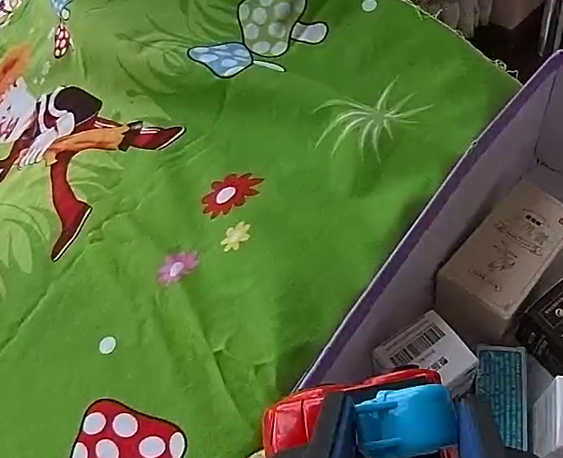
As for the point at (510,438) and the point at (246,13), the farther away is the point at (246,13).
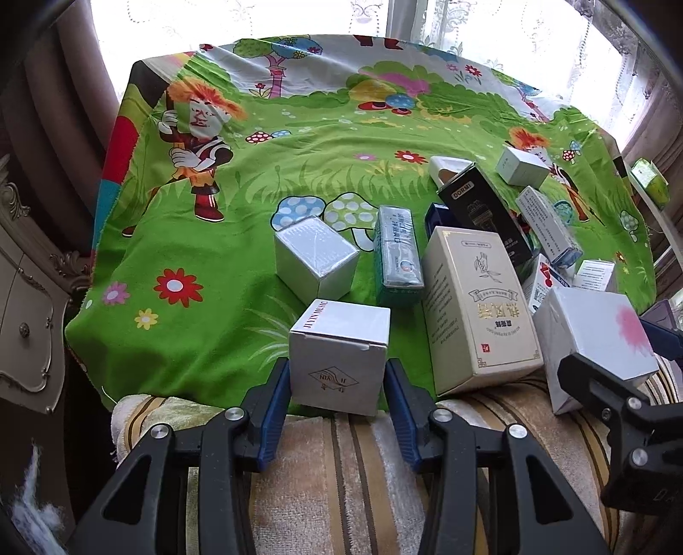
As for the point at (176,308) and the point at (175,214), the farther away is the point at (175,214).
